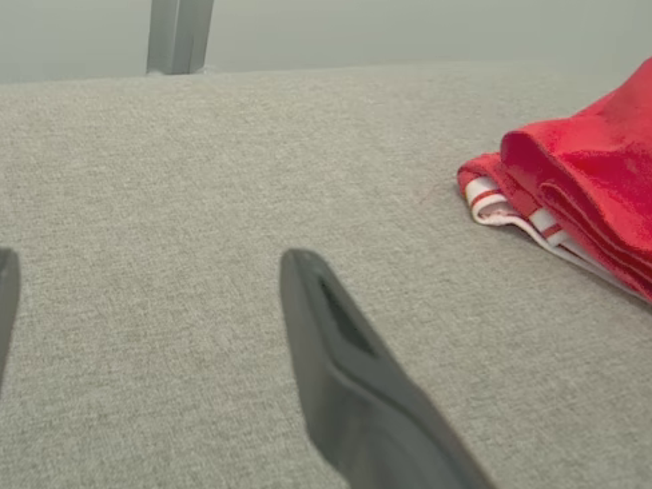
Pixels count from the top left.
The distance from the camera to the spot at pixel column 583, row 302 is 292 mm.
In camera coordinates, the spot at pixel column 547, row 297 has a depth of 289 mm.
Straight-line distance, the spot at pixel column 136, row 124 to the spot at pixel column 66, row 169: 65 mm.
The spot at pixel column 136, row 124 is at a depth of 336 mm.
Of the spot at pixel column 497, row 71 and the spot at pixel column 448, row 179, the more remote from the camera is the spot at pixel column 497, row 71.
